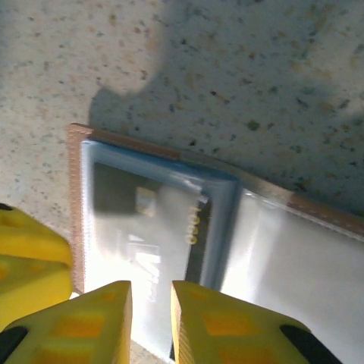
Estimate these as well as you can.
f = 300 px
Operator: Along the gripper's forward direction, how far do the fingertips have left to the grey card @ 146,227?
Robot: 3.0 centimeters
